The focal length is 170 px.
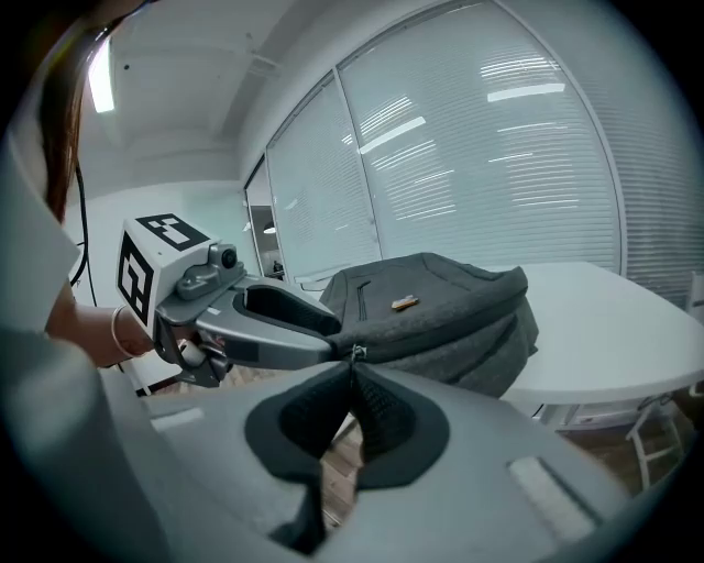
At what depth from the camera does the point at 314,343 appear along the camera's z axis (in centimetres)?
10.9

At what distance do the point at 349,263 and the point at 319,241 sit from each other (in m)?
0.317

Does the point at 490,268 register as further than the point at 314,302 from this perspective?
Yes

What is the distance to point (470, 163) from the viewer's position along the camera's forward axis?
490 mm

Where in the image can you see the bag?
(440, 296)

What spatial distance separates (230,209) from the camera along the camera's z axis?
6.214 ft

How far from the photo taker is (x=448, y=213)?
609mm

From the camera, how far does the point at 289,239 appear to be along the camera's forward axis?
1.442 meters

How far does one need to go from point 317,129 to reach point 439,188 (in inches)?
39.26

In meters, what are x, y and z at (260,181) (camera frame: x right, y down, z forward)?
(-1.272, -1.356, 1.887)

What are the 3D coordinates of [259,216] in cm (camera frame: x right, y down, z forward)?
(-142.4, -98.6, 220.9)

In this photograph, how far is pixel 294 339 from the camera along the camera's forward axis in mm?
107

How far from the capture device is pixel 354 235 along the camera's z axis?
0.951 meters

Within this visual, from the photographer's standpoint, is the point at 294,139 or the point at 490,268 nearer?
the point at 490,268

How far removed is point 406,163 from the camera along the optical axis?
2.143 feet

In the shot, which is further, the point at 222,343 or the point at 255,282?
the point at 255,282

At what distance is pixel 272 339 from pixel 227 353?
34 mm

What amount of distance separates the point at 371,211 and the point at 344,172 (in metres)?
0.321
